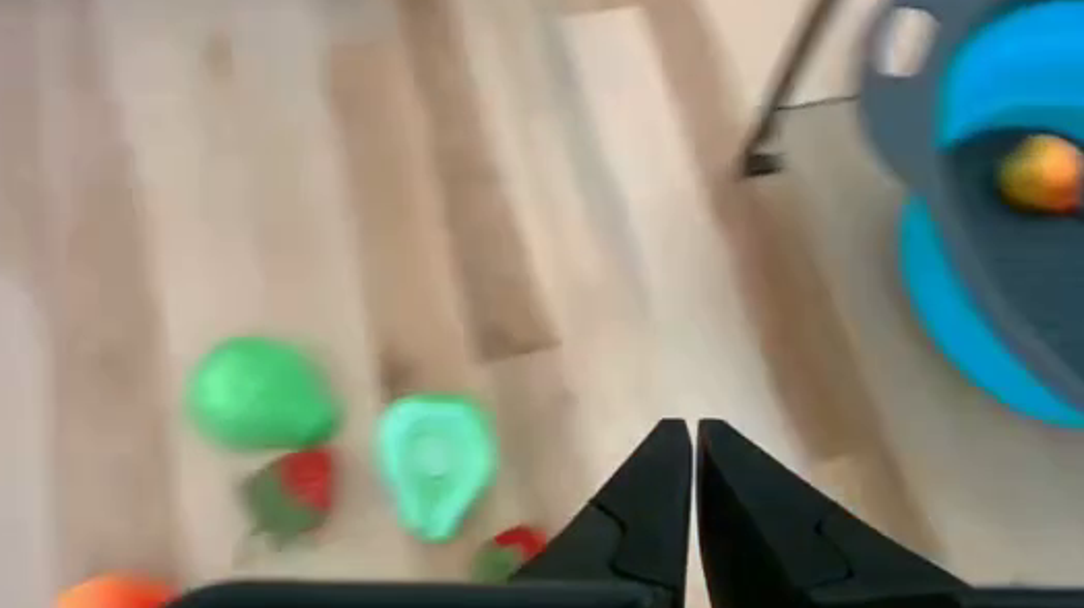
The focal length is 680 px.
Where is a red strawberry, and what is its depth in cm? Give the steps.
Location: (305, 466)
Edges: (280, 479), (332, 479)
Span in pixels = 332 - 280 = 52 px
Physical span ≈ 1.9 cm
Depth = focal length * physical span / span in pixels = 680 * 1.9 / 52 = 24.8 cm
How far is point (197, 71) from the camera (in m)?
0.343
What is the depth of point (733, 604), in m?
0.082
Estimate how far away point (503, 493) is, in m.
0.294
